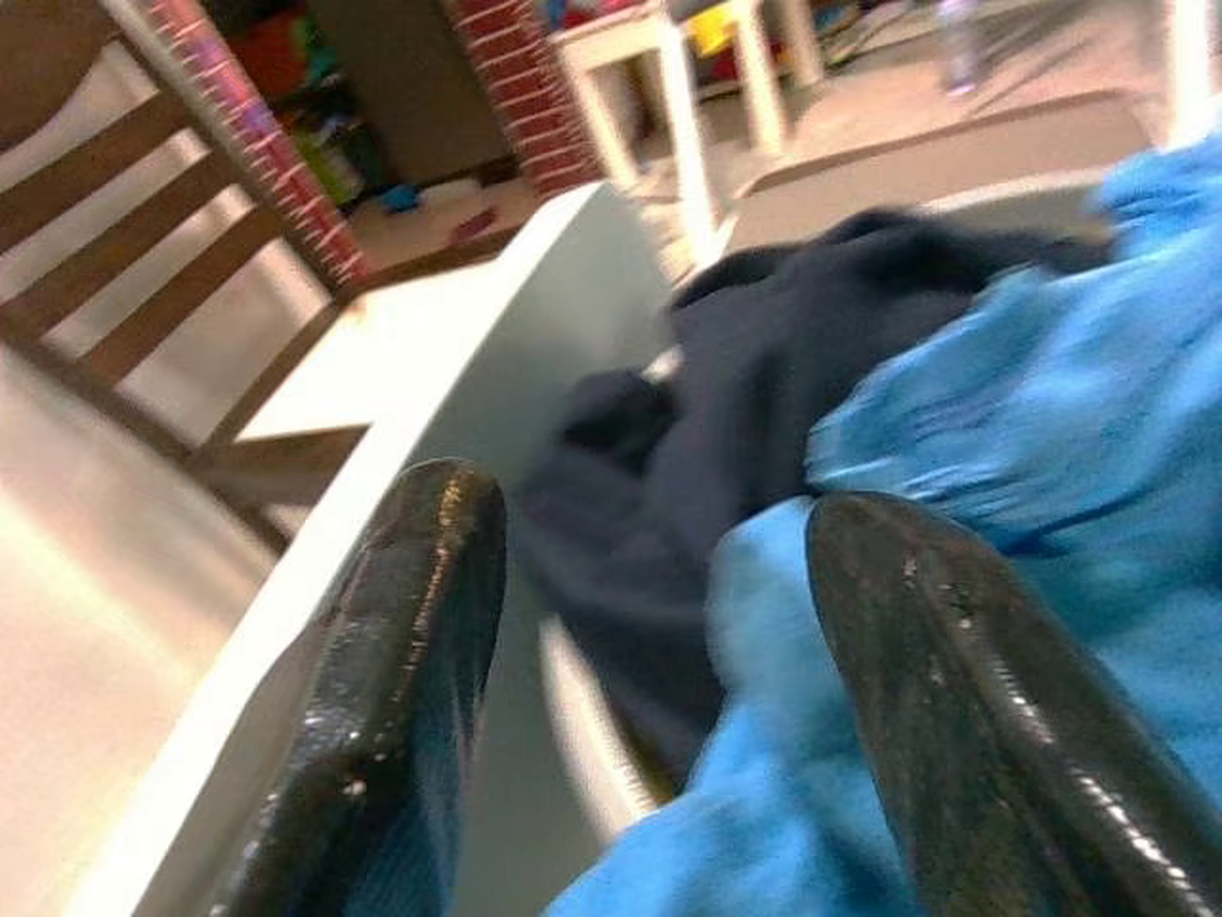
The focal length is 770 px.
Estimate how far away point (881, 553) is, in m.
0.08
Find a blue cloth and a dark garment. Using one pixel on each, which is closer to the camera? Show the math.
Blue cloth: at (1054, 421), depth ≈ 12.6 cm
Dark garment: at (736, 430), depth ≈ 16.6 cm
Depths: 12.6 < 16.6
Answer: blue cloth
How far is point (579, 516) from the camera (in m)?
0.24
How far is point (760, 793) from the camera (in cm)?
12.5
